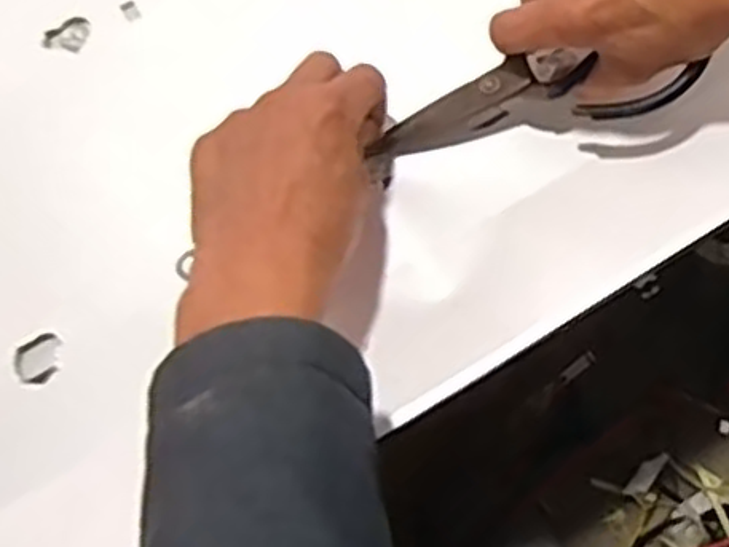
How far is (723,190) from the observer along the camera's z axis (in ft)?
1.529

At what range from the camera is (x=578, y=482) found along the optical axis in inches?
29.26

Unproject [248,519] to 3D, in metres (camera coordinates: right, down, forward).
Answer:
(-0.036, 0.079, 0.337)

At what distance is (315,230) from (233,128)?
0.070 metres

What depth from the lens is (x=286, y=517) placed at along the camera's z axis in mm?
341

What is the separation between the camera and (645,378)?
0.759 metres

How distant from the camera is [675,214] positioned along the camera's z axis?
0.471 metres

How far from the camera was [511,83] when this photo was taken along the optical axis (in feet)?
1.593

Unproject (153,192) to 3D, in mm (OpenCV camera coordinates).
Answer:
(-111, -46, 535)

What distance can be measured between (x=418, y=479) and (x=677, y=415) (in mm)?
208

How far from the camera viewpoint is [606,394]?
75.4cm

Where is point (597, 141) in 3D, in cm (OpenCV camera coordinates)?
(12.7, -7.2, 50.3)

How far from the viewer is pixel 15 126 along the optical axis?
21.65 inches

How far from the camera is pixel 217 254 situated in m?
0.419

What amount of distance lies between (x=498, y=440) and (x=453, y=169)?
302 mm

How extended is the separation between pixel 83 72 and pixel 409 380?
25.5 cm

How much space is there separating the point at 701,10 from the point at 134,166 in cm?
31.1
